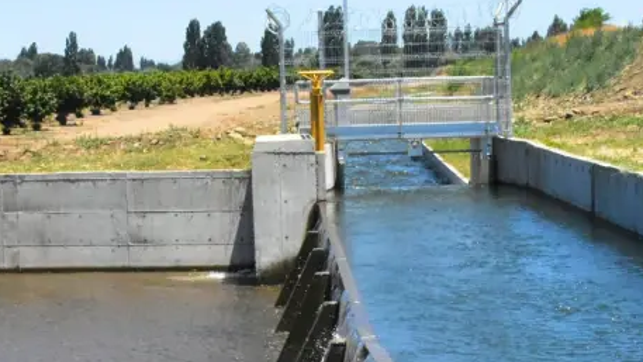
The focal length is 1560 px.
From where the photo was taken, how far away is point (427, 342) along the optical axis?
1606 centimetres

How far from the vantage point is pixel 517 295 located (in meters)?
18.8

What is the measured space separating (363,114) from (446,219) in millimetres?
4548

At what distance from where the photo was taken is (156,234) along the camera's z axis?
1045 inches

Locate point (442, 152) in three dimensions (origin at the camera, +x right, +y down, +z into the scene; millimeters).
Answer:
(2837, -658, 36517)

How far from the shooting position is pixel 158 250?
87.3ft

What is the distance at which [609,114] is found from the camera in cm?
4061

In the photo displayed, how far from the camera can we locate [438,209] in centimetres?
2796

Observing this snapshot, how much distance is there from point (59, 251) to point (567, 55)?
128 ft

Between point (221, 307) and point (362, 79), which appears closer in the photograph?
point (221, 307)

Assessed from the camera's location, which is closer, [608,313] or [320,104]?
[608,313]

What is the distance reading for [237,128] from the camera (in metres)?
53.0

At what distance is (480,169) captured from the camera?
32.8 meters

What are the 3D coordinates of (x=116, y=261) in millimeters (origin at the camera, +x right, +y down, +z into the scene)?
(-3519, 1374, 26593)

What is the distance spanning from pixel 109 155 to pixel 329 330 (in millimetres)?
19548

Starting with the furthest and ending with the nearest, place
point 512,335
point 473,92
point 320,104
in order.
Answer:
1. point 473,92
2. point 320,104
3. point 512,335

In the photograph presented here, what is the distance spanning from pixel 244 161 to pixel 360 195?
2.82 metres

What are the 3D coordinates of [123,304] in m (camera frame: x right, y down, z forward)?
(-2.98, 1.86, 23.30)

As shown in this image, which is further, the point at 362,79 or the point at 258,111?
the point at 258,111

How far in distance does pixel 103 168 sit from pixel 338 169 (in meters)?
4.98

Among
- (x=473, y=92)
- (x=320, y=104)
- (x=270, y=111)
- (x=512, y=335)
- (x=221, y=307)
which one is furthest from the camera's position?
(x=270, y=111)

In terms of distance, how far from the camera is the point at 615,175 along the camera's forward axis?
998 inches

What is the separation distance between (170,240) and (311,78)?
4382 millimetres
